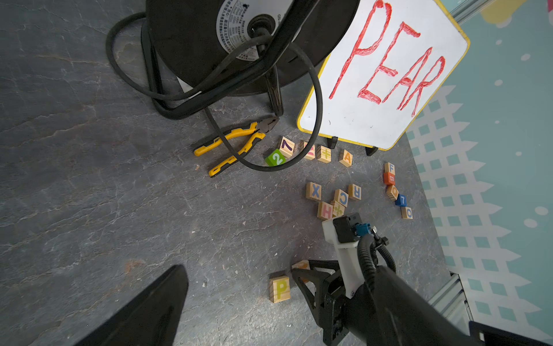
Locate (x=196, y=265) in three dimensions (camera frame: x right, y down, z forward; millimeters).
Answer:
(-113, 126, 266)

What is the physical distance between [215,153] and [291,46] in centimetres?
19.2

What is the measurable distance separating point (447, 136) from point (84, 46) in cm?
90.3

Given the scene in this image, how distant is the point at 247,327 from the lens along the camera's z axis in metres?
0.278

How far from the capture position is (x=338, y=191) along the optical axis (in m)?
0.430

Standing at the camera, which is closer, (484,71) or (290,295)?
(290,295)

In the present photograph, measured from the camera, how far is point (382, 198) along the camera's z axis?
0.525 m

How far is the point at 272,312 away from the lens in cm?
30.1

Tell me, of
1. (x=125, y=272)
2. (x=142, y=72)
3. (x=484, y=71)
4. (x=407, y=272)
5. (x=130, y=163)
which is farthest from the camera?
(x=484, y=71)

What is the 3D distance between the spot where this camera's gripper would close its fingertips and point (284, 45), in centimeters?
19.6

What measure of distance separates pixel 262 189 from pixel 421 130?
66.8 centimetres

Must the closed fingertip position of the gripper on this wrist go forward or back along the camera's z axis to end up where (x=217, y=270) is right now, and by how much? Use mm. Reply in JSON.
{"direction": "forward", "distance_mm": 182}

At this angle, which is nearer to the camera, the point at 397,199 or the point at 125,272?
the point at 125,272

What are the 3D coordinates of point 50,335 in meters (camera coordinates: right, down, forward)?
(-0.225, 0.154, 0.189)

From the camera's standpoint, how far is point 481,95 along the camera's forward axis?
1.847 feet

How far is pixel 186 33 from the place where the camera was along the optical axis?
0.649ft

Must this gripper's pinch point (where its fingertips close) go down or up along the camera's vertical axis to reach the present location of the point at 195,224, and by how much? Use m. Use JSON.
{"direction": "down", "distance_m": 0.025}

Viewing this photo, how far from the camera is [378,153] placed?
0.570m

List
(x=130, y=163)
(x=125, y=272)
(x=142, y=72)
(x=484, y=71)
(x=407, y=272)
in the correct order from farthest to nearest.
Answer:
(x=484, y=71) > (x=407, y=272) > (x=142, y=72) > (x=130, y=163) > (x=125, y=272)

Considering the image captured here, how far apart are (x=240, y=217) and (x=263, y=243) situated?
0.184ft

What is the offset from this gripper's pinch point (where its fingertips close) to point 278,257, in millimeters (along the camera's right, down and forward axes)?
(0, 92, 234)

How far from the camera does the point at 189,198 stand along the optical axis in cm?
28.2

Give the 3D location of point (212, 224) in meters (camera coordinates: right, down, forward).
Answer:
(-0.100, 0.080, 0.289)

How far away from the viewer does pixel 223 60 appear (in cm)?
23.6

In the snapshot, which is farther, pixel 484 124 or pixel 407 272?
pixel 484 124

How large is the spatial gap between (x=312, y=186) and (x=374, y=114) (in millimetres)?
225

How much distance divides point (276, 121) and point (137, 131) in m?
0.232
